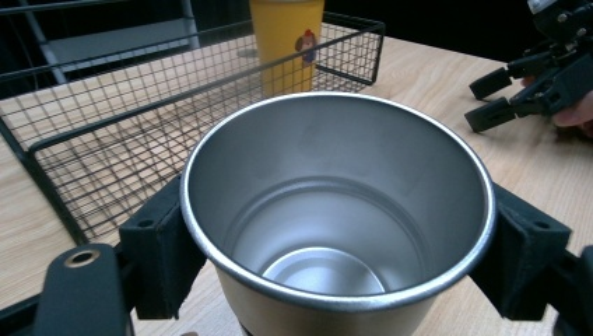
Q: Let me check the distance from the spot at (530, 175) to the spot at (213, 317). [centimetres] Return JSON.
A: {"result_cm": 28.3}
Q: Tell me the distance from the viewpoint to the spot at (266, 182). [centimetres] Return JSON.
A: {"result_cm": 10.3}
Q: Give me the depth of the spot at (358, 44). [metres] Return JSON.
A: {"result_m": 0.559}
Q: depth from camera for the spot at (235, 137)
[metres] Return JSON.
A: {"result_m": 0.089}
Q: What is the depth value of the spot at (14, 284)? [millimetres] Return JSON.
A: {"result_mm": 182}
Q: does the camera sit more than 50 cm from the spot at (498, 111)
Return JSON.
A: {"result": false}
